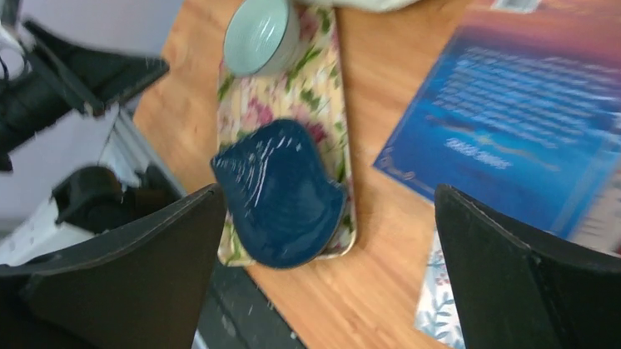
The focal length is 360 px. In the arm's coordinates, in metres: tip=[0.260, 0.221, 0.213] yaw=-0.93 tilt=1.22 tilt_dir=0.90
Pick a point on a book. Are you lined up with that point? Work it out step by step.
Book: at (558, 67)
Going straight down, the gripper lands at: (460, 217)
Offset right in the image: about 0.090 m
Offset up in the image: about 0.092 m
Image right, in the arm's axes = (cos(yaw), sin(yaw)) = (cos(-0.93), sin(-0.93)) = (0.598, -0.802)
Image up, in the arm's axes = (-sin(yaw), cos(yaw)) = (0.802, 0.598)
Move = offset right * image right + offset up * image up = 0.090 * (0.598, -0.802) + 0.092 * (0.802, 0.598) = (0.128, -0.017) m
New position = tip + move = (0.260, 0.221) + (0.128, -0.017) = (0.388, 0.204) m
Length of the move = sqrt(0.128^2 + (-0.017)^2) = 0.129 m
Lined up (within 0.02 m)? 0.129 >= 0.02, so no
